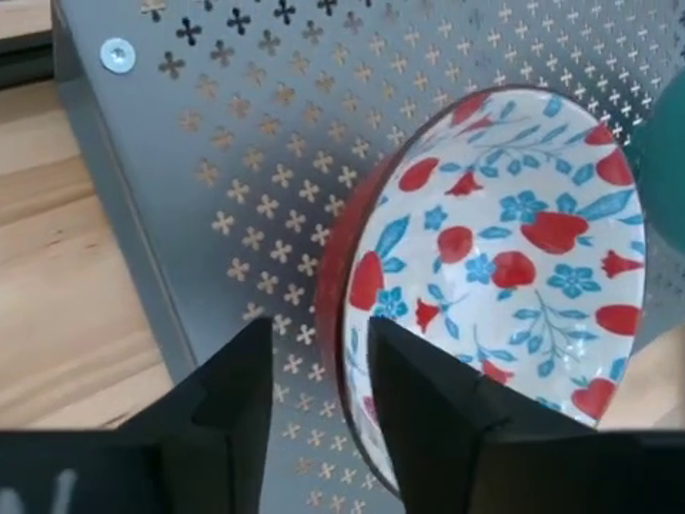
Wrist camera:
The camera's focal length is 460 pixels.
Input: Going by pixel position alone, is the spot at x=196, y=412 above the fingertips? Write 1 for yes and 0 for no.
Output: 0
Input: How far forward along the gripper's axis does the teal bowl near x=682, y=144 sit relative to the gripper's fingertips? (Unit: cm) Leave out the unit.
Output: 8.5
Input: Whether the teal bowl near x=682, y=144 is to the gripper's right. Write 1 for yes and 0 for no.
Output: 1
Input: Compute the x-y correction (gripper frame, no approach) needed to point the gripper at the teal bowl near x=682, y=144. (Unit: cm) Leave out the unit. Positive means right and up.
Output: 14.5, 3.7
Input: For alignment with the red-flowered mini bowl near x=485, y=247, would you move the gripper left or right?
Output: right
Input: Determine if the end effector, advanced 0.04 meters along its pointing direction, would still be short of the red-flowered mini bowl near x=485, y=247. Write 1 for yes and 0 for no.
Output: 1
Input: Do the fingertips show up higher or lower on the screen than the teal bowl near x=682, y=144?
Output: lower
